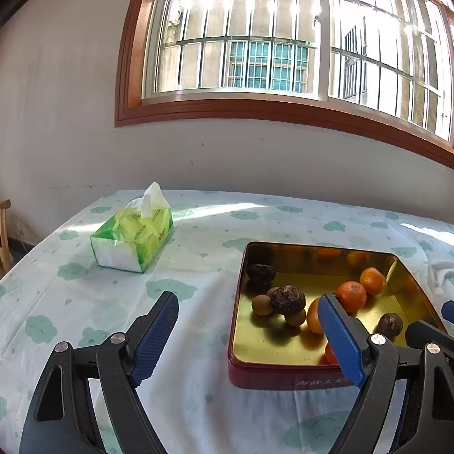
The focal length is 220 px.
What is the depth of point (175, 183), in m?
0.735
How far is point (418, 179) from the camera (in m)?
0.617
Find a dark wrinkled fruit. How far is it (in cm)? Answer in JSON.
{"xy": [287, 300], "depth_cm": 21.2}
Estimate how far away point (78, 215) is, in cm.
43.3
